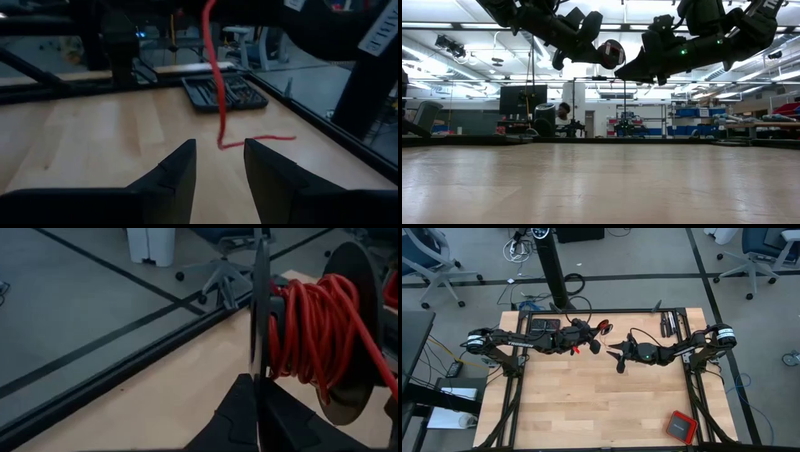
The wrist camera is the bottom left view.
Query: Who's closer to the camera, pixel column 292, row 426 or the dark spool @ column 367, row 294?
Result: Pixel column 292, row 426.
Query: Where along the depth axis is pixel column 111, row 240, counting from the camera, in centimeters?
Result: 295.4 cm.
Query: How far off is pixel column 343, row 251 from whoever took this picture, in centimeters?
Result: 12.3 cm.
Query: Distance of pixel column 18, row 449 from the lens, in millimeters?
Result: 323 mm.
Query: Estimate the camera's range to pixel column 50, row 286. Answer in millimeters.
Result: 2192 mm.
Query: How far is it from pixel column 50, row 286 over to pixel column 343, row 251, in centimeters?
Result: 237.3 cm.
